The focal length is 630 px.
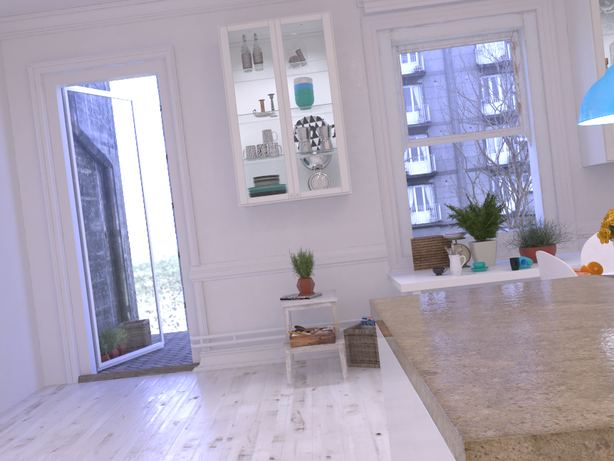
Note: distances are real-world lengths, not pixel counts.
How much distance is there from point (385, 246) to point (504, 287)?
315 centimetres

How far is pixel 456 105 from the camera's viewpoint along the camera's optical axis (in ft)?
16.6

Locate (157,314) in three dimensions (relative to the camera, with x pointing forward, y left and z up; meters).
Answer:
(5.99, 1.43, -0.80)

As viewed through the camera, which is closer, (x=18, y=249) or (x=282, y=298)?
(x=282, y=298)

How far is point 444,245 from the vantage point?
464 cm

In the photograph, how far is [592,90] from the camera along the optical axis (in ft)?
10.4

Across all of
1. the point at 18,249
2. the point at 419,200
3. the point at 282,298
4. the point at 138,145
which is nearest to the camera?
the point at 282,298

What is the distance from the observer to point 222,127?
4.95 meters

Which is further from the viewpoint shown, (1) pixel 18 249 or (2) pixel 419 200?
(2) pixel 419 200

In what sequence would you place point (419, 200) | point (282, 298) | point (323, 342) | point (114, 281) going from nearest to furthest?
point (323, 342), point (282, 298), point (114, 281), point (419, 200)

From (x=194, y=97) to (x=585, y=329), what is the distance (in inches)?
166

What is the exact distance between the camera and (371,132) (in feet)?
16.2

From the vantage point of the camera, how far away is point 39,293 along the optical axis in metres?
4.99

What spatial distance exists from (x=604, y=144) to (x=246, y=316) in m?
2.92

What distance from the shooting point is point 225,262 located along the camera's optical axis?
16.3ft

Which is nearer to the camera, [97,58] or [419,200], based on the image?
[97,58]

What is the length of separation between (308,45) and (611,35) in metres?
2.13

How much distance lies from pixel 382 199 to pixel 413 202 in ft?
11.3

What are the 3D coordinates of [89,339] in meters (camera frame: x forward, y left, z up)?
(5.09, 1.77, -0.89)

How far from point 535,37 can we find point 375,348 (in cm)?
269

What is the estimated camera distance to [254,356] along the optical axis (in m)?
4.97

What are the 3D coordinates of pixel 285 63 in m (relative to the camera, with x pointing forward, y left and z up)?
(4.54, 0.16, 1.20)

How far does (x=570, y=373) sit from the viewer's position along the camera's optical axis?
0.90 m
